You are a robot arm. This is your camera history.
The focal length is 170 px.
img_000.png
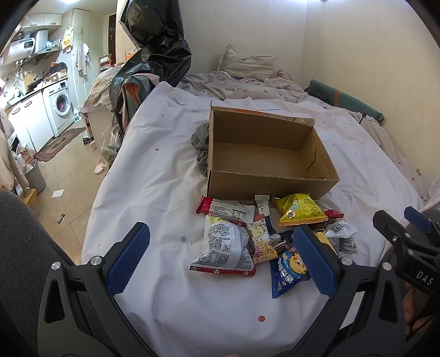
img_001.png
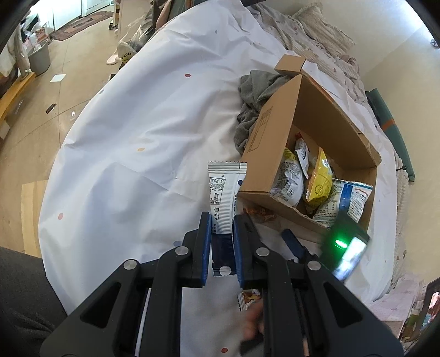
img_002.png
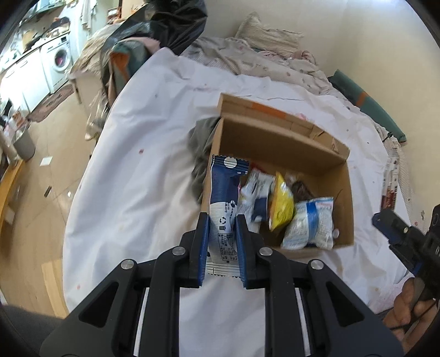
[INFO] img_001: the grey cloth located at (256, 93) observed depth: 0.29 m
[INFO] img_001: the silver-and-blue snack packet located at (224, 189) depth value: 0.12 m
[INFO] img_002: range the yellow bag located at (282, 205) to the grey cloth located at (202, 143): 0.20 m
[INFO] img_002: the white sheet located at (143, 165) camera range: 0.32 m
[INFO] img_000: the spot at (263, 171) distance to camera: 0.42 m
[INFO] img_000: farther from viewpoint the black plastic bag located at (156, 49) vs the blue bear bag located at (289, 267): the black plastic bag
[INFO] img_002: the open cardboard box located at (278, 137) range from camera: 0.27 m
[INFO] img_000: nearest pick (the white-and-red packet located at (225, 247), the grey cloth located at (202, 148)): the white-and-red packet
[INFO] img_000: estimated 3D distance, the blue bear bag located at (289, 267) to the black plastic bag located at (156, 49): 1.21 m
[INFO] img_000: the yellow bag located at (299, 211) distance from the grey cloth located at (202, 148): 0.31 m
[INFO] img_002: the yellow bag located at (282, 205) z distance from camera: 0.24 m
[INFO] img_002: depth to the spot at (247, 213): 0.25 m
